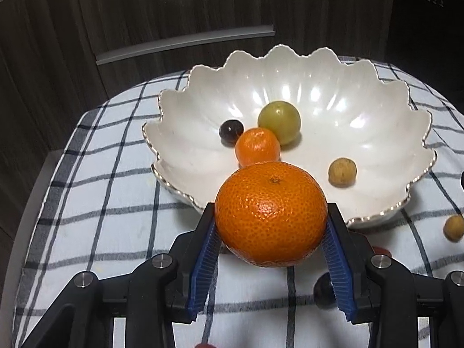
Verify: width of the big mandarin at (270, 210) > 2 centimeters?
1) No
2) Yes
2)
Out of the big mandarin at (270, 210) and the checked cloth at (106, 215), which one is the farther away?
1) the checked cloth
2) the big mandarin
1)
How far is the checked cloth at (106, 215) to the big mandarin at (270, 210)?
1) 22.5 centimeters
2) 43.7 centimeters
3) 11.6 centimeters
1)
